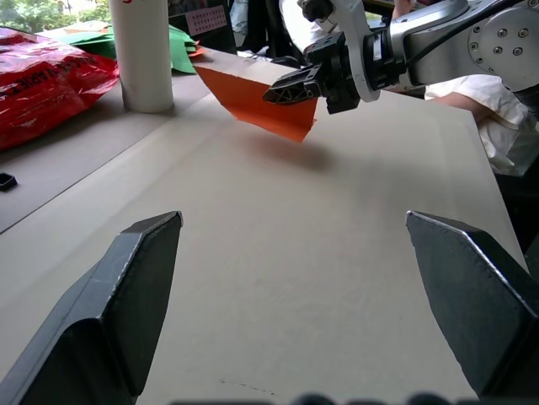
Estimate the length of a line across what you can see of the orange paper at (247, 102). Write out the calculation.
Real size ≈ 12.6 cm
Endpoints: (212, 92), (312, 122)
Apparent size = sqrt((312 - 212)^2 + (122 - 92)^2) = 104 px
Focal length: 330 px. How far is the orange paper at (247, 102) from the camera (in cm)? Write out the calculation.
Depth = focal length * real size / apparent size = 330 * 12.6 / 104 = 40.0 cm
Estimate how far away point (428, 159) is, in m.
0.406
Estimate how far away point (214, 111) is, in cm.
44.7
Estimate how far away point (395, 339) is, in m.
0.209
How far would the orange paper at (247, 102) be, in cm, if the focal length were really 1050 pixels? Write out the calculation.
Depth = focal length * real size / apparent size = 1050 * 12.6 / 104 = 127.2 cm
